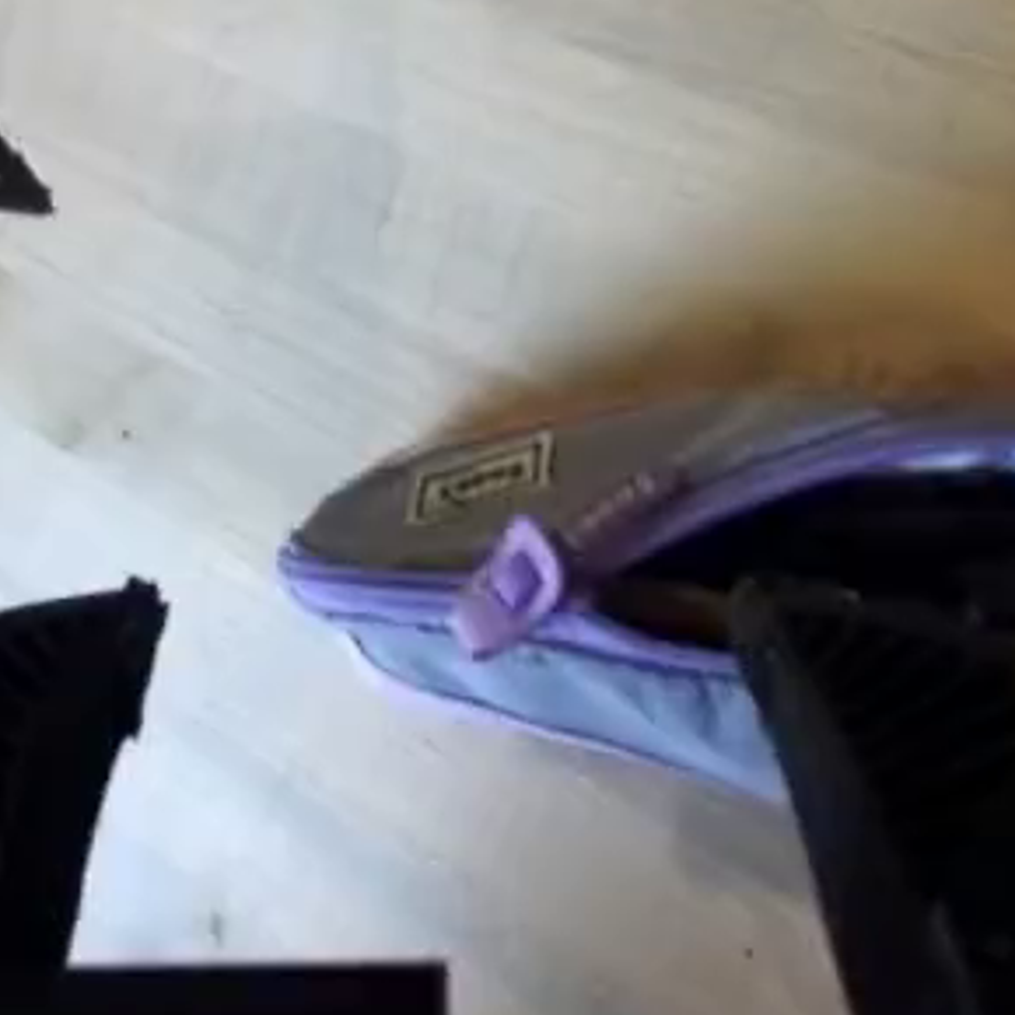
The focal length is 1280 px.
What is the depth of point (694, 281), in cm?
35.1
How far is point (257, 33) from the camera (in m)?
0.406
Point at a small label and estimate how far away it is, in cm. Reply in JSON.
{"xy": [498, 474], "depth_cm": 31.2}
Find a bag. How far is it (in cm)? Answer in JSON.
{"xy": [523, 565], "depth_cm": 25.5}
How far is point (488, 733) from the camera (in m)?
0.378
